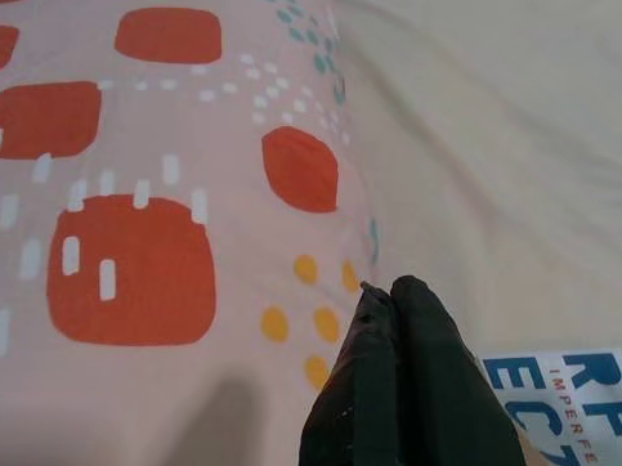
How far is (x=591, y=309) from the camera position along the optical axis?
0.373 meters

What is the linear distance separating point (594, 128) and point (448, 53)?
16.1cm

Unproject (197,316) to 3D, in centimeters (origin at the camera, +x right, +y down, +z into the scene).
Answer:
(-4.3, 3.2, 20.2)

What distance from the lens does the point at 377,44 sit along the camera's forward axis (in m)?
0.537

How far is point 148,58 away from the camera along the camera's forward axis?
275 mm

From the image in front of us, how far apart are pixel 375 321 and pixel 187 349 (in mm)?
121

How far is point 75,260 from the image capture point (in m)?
0.202

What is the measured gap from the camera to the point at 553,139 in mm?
479

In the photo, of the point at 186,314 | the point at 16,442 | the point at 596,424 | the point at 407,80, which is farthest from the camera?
the point at 407,80

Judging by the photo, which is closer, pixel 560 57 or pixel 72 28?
pixel 72 28

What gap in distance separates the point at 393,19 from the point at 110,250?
18.15 inches

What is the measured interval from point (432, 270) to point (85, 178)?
0.258 m

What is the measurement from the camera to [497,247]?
0.406m

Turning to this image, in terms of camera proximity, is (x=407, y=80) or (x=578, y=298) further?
(x=407, y=80)

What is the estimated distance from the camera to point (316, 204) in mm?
262

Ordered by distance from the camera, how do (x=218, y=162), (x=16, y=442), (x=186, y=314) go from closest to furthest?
(x=16, y=442), (x=186, y=314), (x=218, y=162)

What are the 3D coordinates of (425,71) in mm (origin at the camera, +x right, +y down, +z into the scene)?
(113, -159, 520)

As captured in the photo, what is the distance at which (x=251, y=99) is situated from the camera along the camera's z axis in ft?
0.916

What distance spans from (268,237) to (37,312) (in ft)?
0.307

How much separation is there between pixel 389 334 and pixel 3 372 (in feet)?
0.486

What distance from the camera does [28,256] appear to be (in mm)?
201

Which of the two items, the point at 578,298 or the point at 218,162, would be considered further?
the point at 578,298

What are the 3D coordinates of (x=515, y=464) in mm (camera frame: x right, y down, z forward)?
(25, 28, 62)
